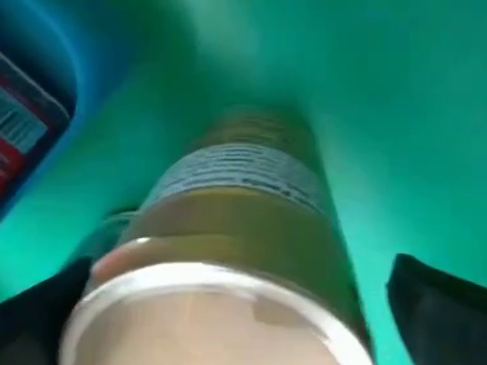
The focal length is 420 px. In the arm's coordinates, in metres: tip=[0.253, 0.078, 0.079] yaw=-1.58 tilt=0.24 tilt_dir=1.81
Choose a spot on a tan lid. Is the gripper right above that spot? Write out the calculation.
Tan lid: pixel (206, 352)
Where the gripper would land: (244, 279)
Error right in the image ~ -0.001 m
Error up in the image ~ 0.008 m, ignoring height (the point only appears below the landing spot because of the viewpoint)
Image right, in the arm's axes = (cos(yaw), sin(yaw)) = (cos(-1.58), sin(-1.58)) = (-0.009, -1.000)
Image up, in the arm's axes = (-sin(yaw), cos(yaw)) = (1.000, -0.009)
Move = error right * image right + error up * image up = -0.001 * (-0.009, -1.000) + 0.008 * (1.000, -0.009) = (0.008, 0.001) m
New position = tip + move = (0.253, 0.078) + (0.008, 0.001) = (0.261, 0.079) m
Length of the move = sqrt(0.008**2 + 0.001**2) = 0.008 m
Lined up (within 0.02 m)? 0.008 < 0.02, so yes
